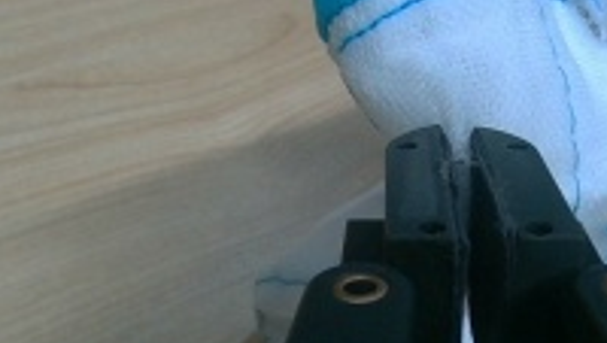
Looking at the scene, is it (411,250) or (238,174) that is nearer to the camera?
(411,250)

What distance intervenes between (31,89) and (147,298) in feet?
0.25

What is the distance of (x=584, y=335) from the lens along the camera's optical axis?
2.50 inches

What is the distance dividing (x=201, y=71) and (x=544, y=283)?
0.561 ft

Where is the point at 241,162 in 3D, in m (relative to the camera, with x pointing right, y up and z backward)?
(-0.018, 0.003, -0.206)

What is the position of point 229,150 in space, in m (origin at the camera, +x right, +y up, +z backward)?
(-0.022, 0.007, -0.208)

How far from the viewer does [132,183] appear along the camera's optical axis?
0.19 m

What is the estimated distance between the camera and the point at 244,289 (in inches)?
7.08

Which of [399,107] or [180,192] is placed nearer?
[399,107]

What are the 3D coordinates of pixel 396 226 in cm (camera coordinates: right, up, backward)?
(1.1, -0.7, -7.9)

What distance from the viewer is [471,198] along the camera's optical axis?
9.2cm

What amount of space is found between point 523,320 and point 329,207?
131 millimetres

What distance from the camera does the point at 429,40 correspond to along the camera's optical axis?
0.299 ft

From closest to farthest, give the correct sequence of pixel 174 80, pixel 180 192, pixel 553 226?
pixel 553 226 → pixel 180 192 → pixel 174 80

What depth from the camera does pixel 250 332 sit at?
17.3 cm

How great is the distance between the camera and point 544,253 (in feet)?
0.24

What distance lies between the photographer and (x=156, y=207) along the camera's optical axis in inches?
7.47

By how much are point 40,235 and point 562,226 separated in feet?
0.46

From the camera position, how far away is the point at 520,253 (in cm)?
7.3

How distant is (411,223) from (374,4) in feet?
0.10

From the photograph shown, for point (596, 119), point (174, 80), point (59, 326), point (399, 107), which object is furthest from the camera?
point (174, 80)

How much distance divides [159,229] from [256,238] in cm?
2.6

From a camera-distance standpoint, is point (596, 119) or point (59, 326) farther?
point (59, 326)
